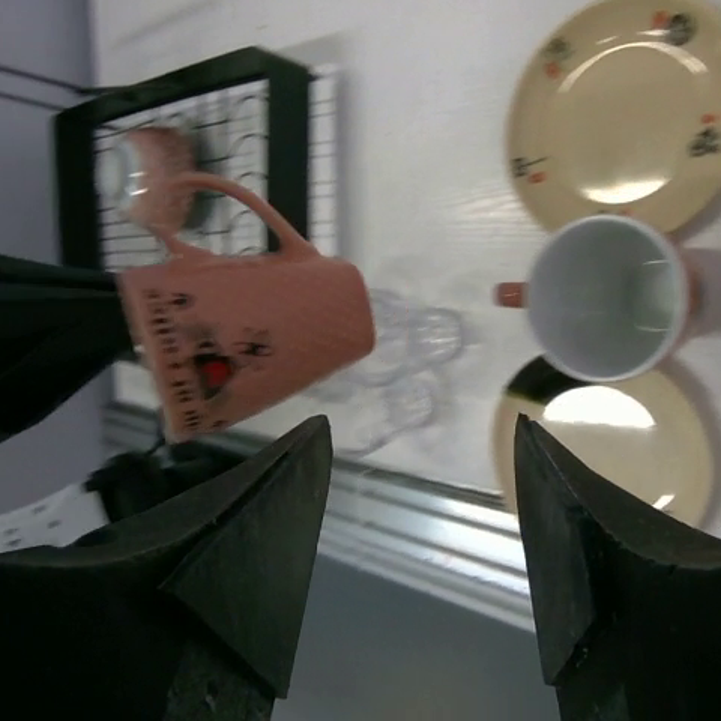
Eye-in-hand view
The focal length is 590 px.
[request] Of the right or left border of the picture, which does the pink mug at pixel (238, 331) sit nearer to?
1. left
2. right
[reply] 1
[request] From the camera's perspective, if the gripper moves sideways to knock the pink mug aside, is the gripper side farthest from the pink mug its left or right?
1. right
2. left
[reply] 1
